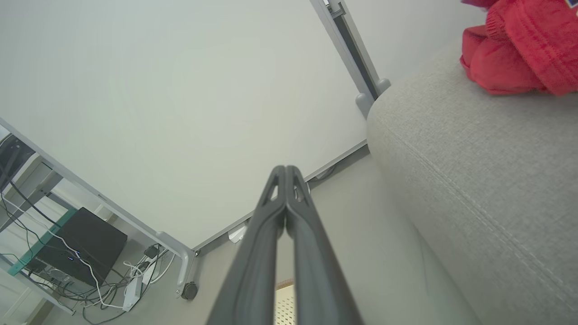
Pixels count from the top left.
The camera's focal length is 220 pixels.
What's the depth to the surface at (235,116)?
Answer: 718 mm
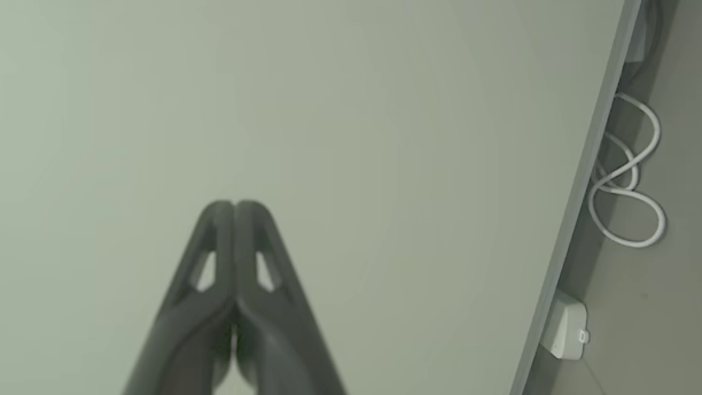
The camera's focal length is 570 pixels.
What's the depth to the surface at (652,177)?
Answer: 830 mm
